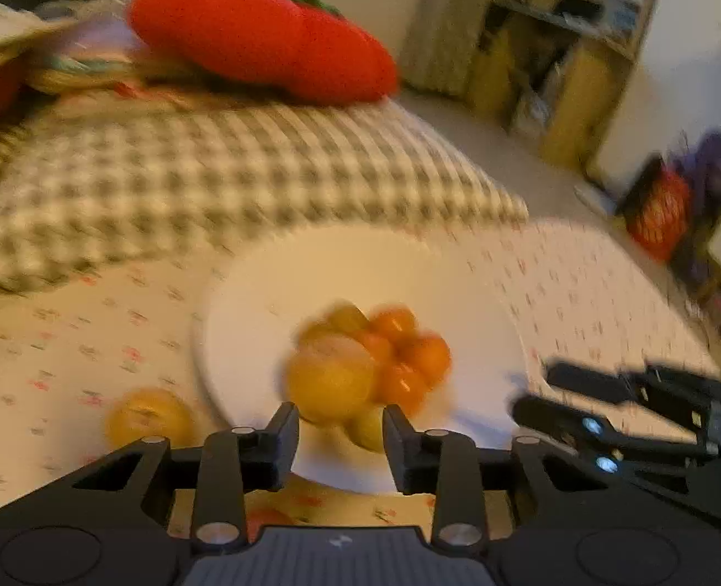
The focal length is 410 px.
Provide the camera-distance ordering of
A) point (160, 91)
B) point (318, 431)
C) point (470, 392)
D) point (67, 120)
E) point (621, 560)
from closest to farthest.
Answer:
point (621, 560)
point (318, 431)
point (470, 392)
point (67, 120)
point (160, 91)

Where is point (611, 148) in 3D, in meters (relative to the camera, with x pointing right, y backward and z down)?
(1.257, -1.682, -0.737)

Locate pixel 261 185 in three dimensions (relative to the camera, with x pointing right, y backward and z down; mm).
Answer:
(-86, -344, -95)

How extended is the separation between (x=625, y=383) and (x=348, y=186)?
29.0 cm

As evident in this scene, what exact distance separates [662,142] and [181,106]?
1905mm

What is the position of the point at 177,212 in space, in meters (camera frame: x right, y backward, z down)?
(-0.150, -0.310, -0.068)

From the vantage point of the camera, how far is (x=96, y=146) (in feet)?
1.01

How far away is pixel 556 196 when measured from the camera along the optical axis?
1532 millimetres

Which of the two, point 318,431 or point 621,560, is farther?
point 318,431

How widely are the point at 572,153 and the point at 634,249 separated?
0.75 meters

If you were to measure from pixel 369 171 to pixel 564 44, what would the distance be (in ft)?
6.28

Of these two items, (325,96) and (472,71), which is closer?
(325,96)

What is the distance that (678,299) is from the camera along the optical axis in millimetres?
1179

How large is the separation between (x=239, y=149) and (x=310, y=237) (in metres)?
0.12

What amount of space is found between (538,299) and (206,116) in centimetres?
39.6

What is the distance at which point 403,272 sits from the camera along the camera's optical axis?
1.059 feet

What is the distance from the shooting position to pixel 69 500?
0.182 ft

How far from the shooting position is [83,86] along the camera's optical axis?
37.9 cm

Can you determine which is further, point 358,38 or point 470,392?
point 358,38

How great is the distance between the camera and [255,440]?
10.3 cm

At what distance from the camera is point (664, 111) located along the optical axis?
1.33 meters

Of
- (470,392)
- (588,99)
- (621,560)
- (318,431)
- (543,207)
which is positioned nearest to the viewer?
(621,560)

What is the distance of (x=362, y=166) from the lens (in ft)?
1.28
